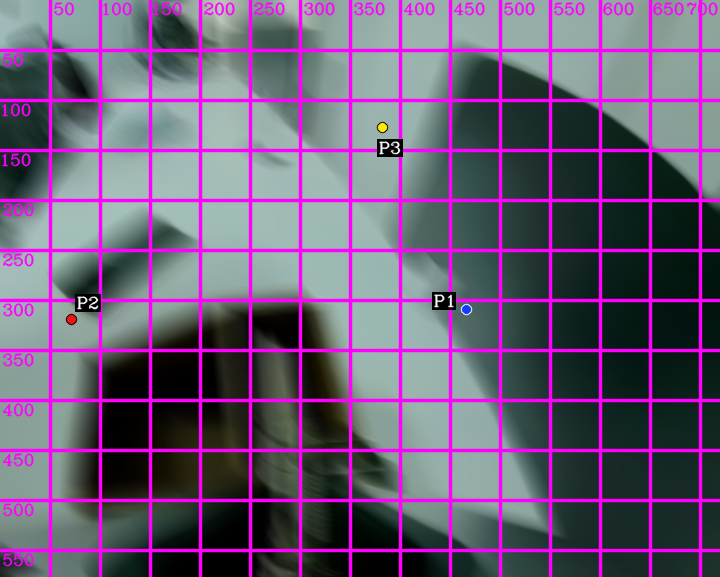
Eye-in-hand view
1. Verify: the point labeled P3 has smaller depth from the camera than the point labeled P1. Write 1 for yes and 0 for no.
0
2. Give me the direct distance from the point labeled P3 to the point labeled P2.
59.5 centimeters.
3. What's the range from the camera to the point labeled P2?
20.4 centimeters.
